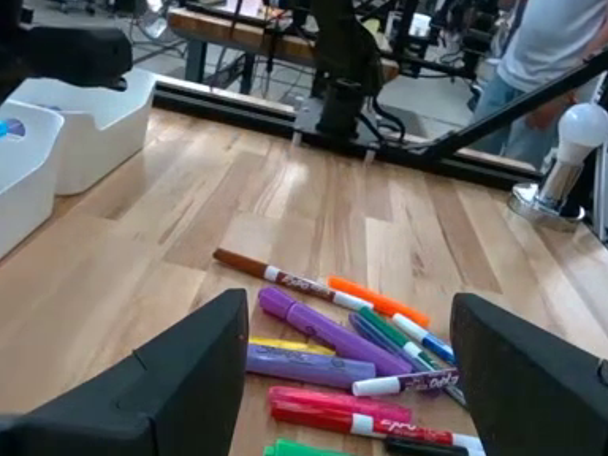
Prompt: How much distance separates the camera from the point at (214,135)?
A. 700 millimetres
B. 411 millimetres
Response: A

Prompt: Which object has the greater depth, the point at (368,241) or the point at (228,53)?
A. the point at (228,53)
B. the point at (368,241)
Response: A

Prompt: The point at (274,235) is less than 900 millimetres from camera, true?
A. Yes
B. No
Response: A

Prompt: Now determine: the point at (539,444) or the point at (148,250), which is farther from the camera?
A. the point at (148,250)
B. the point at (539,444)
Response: A

